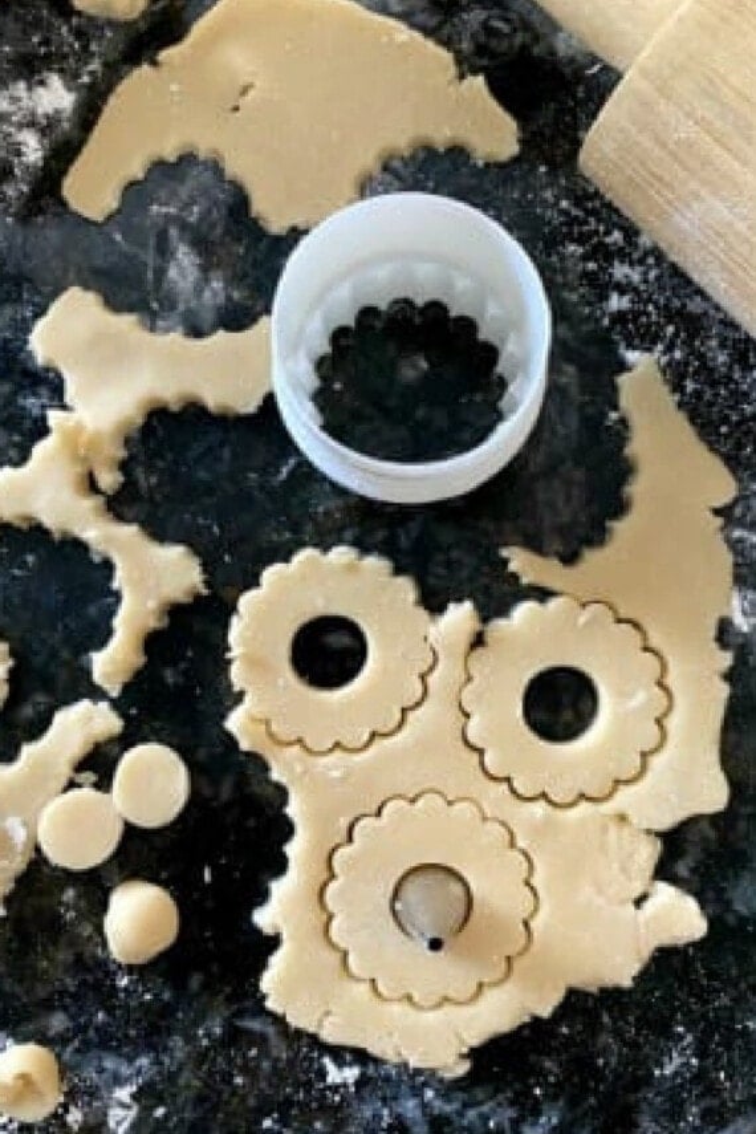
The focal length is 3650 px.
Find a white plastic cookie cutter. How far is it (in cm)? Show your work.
Pixel: (421, 275)
Opposite edges: (407, 192), (415, 503)
Span in the image = √((415 - 407)² + (503 - 192)²) = 311 px
Real span ≈ 7.6 cm
Depth = focal length × real span / span in the image = 3650 × 7.6 / 311 = 89.2 cm
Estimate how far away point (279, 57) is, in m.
0.928
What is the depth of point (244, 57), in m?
0.927
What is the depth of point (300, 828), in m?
0.876
